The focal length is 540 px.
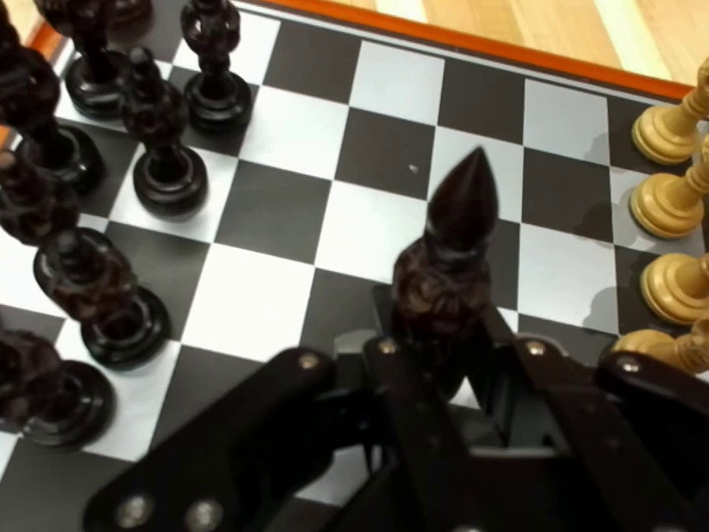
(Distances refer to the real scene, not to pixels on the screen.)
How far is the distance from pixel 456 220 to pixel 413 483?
6.7cm

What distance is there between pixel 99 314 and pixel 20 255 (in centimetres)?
7.7

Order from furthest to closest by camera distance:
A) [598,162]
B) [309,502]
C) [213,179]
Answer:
[598,162] → [213,179] → [309,502]

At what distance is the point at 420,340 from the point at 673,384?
2.31 inches

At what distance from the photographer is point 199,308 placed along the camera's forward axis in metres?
0.196

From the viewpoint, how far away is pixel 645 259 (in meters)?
0.230

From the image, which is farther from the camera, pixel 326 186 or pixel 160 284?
pixel 326 186

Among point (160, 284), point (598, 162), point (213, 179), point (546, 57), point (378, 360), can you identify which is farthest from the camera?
point (546, 57)

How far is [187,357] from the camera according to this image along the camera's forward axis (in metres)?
0.188

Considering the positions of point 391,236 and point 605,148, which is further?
point 605,148

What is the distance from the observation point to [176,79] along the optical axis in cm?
23.8

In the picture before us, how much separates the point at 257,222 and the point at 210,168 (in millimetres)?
32

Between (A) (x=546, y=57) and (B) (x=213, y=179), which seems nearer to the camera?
(B) (x=213, y=179)

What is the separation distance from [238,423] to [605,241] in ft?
0.614

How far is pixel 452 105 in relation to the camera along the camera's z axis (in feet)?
0.833

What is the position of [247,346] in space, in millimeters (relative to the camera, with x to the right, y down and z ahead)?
(-38, 29, 193)

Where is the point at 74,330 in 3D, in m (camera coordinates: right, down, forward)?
(-0.097, 0.022, 0.185)

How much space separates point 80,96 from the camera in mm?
211

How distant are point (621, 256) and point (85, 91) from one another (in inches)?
8.94

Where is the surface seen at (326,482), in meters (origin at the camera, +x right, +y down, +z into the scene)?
(-0.009, 0.071, 0.177)

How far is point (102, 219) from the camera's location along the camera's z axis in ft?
0.671

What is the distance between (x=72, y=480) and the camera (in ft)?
0.545

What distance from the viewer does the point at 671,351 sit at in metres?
0.189
